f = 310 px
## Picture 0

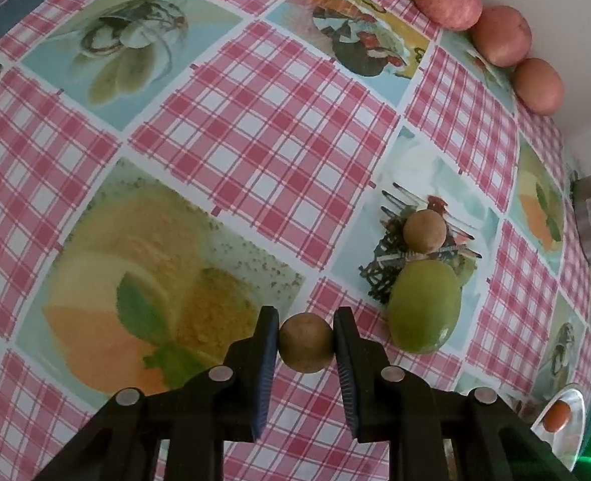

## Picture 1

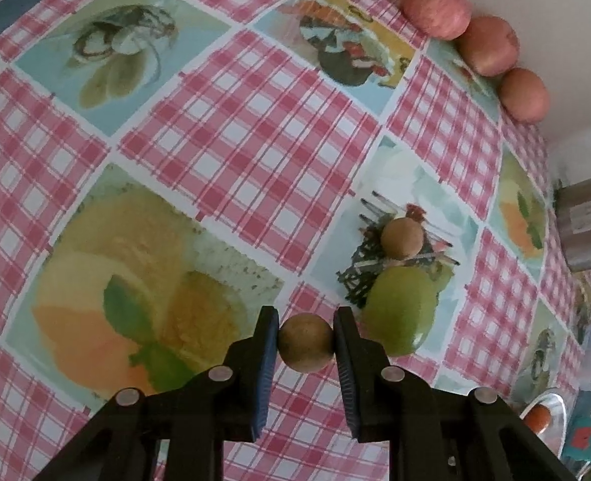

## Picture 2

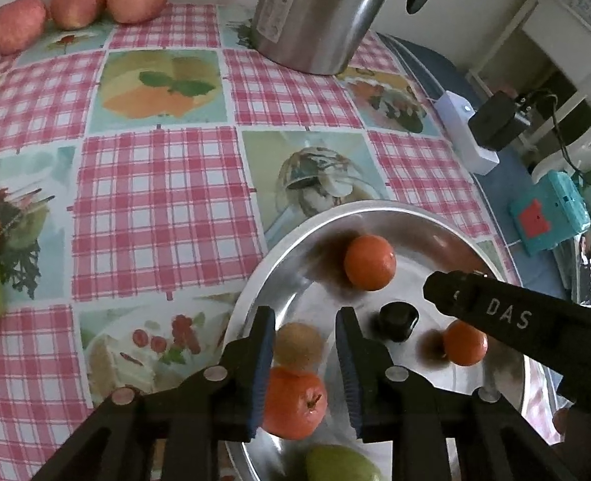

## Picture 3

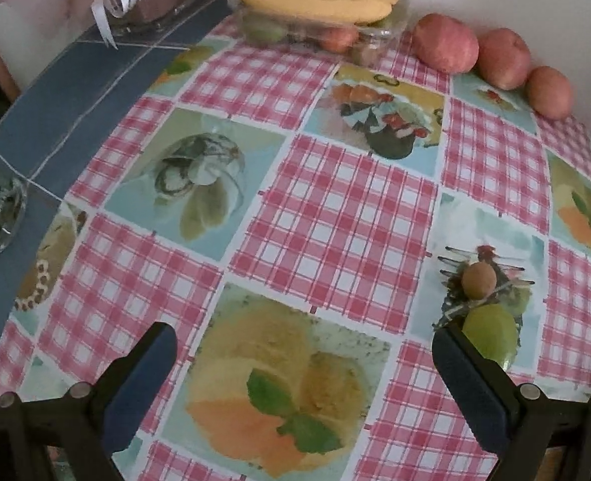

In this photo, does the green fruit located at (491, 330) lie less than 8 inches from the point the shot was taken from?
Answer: Yes.
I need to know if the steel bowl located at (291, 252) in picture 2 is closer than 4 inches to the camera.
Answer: No.
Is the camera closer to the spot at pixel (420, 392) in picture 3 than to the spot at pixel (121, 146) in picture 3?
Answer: Yes.
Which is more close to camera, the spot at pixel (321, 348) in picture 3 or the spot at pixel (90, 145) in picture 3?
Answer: The spot at pixel (321, 348) in picture 3.
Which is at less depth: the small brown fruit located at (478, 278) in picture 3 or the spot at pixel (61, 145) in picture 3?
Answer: The small brown fruit located at (478, 278) in picture 3.
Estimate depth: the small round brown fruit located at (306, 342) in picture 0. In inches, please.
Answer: 4.3 inches.
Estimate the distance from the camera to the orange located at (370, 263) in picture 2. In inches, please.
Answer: 7.2 inches.
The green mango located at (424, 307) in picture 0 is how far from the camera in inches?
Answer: 5.4 inches.
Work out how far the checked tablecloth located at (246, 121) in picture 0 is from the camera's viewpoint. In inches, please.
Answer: 6.2 inches.
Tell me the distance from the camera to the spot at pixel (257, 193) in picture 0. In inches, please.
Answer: 6.1 inches.
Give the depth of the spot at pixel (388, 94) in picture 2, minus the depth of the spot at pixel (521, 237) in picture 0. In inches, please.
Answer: 4.1 inches.
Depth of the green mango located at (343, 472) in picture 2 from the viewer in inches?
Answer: 4.7 inches.
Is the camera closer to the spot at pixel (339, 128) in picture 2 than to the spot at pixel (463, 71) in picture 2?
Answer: Yes.
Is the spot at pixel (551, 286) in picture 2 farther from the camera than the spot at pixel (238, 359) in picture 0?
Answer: Yes.
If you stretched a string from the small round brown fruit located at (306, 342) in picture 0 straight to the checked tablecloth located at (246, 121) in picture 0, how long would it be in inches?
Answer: 4.6 inches.
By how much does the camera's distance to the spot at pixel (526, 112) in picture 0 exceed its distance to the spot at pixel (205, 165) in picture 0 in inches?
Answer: 4.8 inches.
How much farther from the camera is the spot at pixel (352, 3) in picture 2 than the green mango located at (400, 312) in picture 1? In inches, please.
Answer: 3.1 inches.
